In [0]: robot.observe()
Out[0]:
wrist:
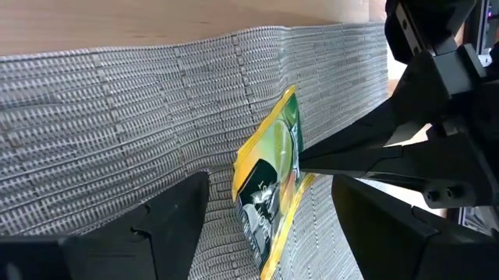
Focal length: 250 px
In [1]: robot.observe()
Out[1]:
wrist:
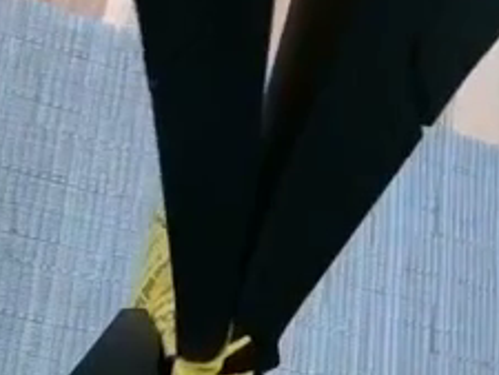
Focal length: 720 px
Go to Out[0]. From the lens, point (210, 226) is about 0.110 m away.
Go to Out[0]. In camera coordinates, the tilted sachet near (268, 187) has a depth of 0.121 m.
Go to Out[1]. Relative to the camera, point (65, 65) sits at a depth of 0.293 m.
